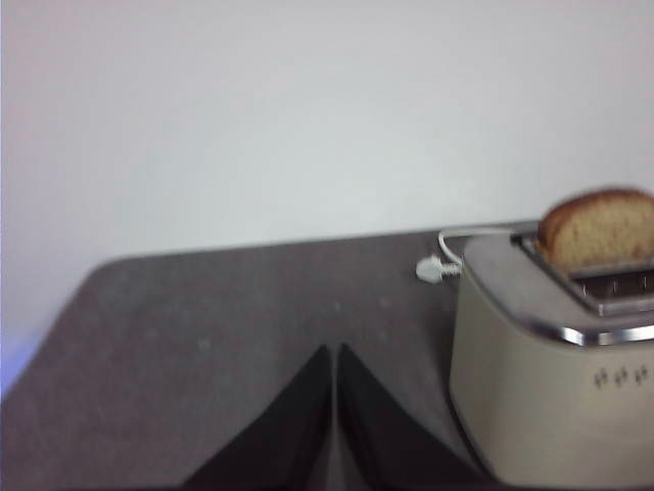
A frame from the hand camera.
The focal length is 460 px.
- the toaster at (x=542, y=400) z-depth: 32 centimeters
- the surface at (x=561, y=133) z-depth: 77 centimeters
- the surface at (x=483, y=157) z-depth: 78 centimeters
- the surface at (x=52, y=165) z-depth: 69 centimeters
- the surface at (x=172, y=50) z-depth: 65 centimeters
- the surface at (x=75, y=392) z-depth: 51 centimeters
